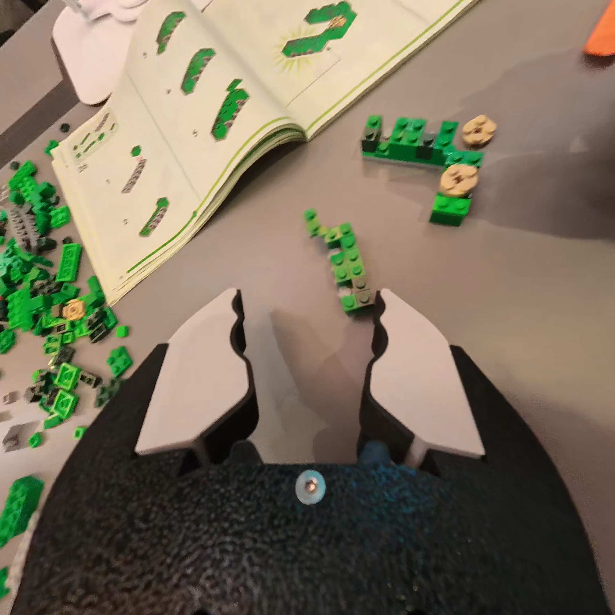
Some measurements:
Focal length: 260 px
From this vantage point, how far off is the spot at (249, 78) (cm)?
17.2 cm

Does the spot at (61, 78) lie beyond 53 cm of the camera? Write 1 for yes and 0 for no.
0

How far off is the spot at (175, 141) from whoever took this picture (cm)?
19.2 cm

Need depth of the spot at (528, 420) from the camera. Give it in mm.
118 mm

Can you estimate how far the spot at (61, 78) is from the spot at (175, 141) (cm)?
21.3 cm

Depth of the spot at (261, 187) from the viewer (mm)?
180 mm

